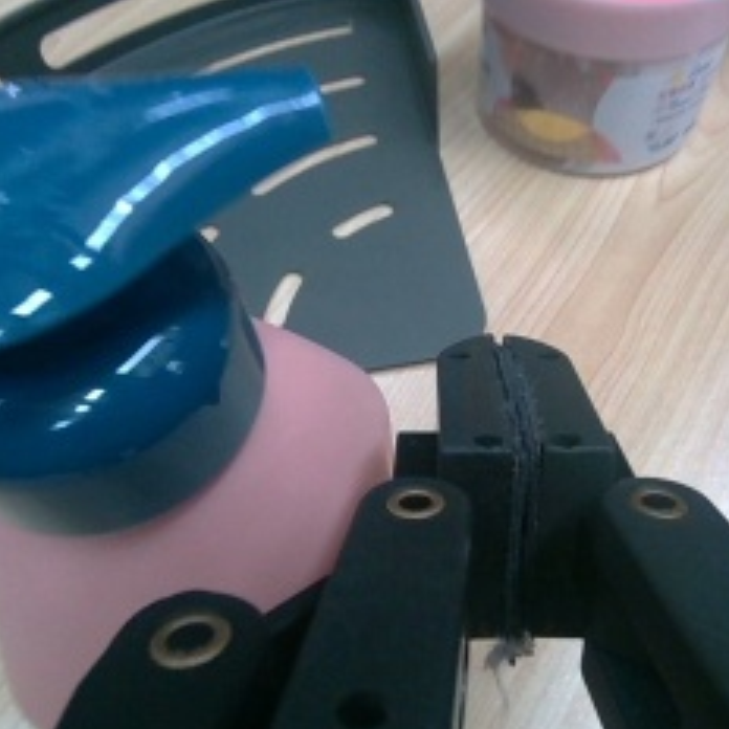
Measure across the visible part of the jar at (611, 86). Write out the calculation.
Real size: about 8.3 cm
Opposite edges: (482, 86), (708, 86)
Size in the image = 708 - 482 = 226 px
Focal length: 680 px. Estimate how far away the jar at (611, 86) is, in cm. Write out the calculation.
Depth = focal length * real size / size in the image = 680 * 8.3 / 226 = 25.0 cm
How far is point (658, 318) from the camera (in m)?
0.232
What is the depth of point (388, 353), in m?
0.223
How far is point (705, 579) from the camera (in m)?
0.062
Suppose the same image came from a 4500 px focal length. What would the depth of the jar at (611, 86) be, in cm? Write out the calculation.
Depth = focal length * real size / size in the image = 4500 * 8.3 / 226 = 165.3 cm
